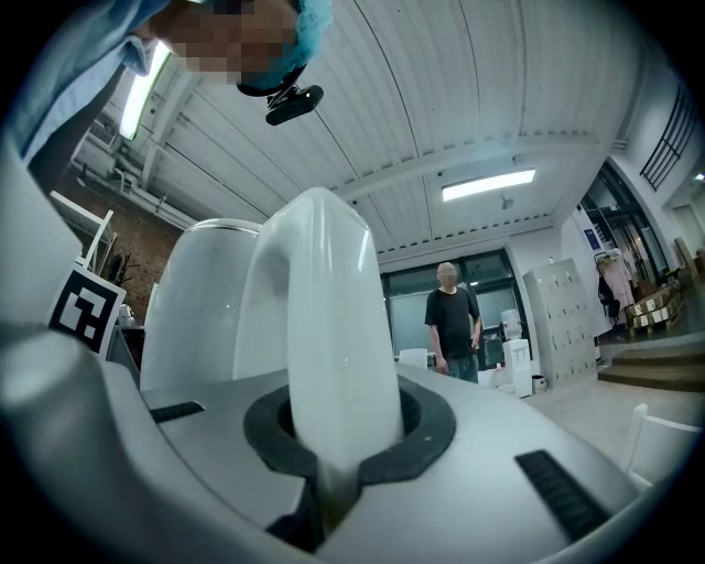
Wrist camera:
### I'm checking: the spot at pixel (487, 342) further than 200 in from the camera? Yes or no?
No

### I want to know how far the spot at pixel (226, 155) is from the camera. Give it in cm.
133.6 cm

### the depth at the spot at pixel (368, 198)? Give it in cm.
216.0 cm

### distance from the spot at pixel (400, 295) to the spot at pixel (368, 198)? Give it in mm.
2157 mm

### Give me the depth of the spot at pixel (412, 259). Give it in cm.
332.7 cm

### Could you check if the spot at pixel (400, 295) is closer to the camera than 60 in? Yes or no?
No

